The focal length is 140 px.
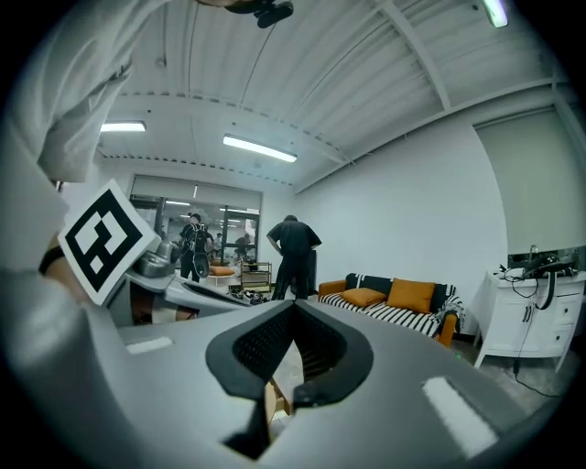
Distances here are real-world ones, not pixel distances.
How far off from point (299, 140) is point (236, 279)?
3141 millimetres

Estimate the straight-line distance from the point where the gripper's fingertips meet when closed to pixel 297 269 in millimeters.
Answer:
1546

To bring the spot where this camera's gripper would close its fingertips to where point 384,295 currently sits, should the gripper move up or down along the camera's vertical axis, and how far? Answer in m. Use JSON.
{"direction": "down", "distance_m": 0.743}

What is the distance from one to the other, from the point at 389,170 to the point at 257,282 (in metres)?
3.431

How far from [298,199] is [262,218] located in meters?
1.187

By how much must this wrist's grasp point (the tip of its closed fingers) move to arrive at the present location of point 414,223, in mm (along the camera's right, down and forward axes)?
(1482, -173, 1305)

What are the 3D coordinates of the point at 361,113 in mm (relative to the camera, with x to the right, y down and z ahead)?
(871, -1590, 1397)

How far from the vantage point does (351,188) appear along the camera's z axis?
2341 mm

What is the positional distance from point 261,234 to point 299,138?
234.3 cm

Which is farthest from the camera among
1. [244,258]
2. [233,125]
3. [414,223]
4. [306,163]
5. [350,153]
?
[244,258]

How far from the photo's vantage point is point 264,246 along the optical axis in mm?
3416

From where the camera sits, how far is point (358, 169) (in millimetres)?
2204

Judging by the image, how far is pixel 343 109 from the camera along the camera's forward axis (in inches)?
54.69

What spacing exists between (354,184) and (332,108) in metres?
1.280

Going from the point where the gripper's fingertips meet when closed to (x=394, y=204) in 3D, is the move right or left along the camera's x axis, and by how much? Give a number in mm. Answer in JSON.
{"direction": "right", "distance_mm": 1366}

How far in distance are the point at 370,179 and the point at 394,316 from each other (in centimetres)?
194.6

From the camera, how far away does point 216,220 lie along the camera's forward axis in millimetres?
3151

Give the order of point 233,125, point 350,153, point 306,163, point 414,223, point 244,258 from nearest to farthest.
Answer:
point 414,223 < point 233,125 < point 350,153 < point 306,163 < point 244,258

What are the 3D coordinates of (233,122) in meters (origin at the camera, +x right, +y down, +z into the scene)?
(-0.901, -1.616, 1.610)

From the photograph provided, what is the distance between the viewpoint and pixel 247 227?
11.560 ft

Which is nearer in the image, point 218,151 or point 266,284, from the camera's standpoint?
point 218,151

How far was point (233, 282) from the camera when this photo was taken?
3002 mm

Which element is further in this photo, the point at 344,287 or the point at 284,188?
the point at 284,188

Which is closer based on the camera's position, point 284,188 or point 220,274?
point 220,274

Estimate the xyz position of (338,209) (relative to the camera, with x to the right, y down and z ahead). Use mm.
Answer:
(825, -452, 2590)

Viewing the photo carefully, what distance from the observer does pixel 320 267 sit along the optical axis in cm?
287.5

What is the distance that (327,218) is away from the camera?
283.9 cm
